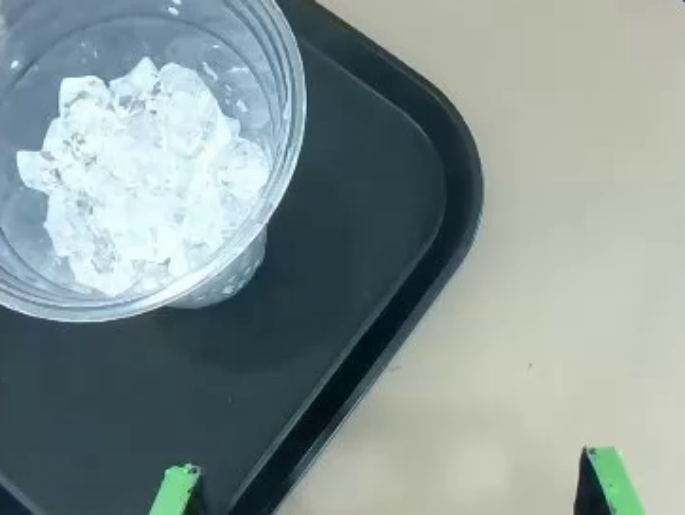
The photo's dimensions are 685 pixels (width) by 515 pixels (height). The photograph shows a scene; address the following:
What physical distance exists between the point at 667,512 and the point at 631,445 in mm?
40

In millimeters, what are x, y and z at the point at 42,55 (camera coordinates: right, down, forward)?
(-79, -53, 160)

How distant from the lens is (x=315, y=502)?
0.264 metres

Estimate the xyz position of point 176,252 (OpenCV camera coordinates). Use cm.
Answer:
(-4.5, -0.1, 17.8)

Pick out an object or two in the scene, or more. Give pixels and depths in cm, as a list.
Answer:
- taller cup [118,137]: 17.6 cm

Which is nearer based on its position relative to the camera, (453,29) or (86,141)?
(86,141)

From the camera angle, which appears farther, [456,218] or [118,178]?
[456,218]

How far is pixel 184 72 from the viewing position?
0.578 ft

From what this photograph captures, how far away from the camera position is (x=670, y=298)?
0.964 ft

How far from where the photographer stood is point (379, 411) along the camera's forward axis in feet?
0.895

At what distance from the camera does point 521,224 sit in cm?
29.4

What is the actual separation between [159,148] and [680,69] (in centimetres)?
28.0

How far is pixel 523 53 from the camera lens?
1.020 feet

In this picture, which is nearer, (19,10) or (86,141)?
(19,10)

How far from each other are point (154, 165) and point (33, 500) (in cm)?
16.9

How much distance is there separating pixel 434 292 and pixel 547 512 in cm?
11.0

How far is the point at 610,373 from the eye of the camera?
28.4 centimetres

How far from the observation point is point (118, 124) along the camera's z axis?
176mm
